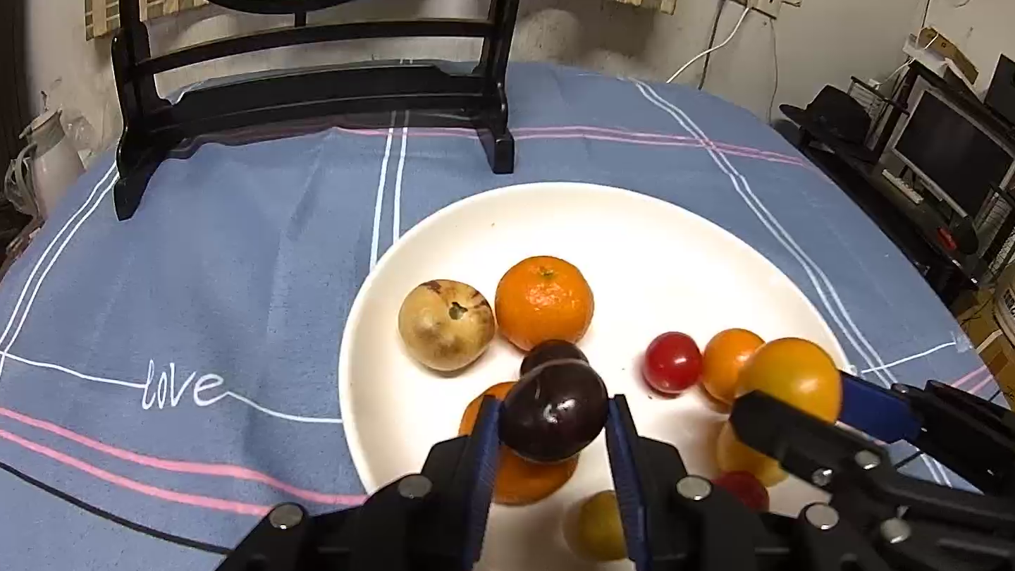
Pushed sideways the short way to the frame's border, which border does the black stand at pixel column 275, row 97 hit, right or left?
Left
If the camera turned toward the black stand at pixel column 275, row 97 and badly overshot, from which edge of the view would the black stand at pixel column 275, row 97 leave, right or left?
Right
